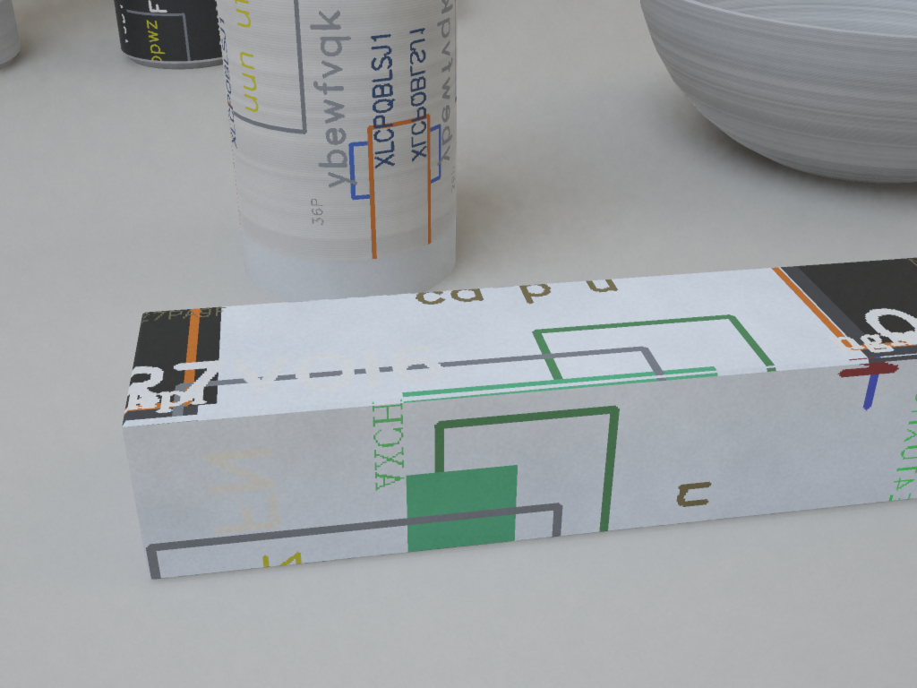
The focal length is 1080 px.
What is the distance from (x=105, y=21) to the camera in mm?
609

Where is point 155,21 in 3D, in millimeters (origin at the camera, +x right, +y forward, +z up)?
(-144, 512, 153)

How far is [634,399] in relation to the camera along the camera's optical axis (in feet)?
0.692

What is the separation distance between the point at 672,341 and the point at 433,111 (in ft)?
0.369

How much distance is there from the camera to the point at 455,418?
206mm

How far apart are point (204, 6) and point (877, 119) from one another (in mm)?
316

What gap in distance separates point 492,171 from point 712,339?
0.202 metres

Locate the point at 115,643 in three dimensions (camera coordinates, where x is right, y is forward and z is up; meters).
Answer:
(-0.063, 0.199, -0.055)

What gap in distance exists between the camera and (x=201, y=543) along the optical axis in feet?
0.692

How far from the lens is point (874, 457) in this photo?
0.751 ft

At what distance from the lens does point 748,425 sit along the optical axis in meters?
0.219

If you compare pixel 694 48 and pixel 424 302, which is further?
pixel 694 48

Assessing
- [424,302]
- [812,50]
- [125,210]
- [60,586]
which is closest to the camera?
[60,586]

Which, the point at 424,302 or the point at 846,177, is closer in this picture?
the point at 424,302

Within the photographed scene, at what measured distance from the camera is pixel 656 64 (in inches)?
21.29

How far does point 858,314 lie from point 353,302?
10.9 centimetres

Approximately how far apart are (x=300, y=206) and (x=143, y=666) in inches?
5.63

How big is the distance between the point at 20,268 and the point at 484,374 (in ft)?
0.627

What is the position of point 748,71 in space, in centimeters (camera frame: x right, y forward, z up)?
(9.7, 36.1, 9.1)

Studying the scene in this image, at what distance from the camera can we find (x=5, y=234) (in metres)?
0.357

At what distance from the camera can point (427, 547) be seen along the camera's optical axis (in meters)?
0.221

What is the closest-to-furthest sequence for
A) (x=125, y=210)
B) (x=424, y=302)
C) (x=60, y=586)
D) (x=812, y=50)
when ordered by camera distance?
(x=60, y=586)
(x=424, y=302)
(x=812, y=50)
(x=125, y=210)
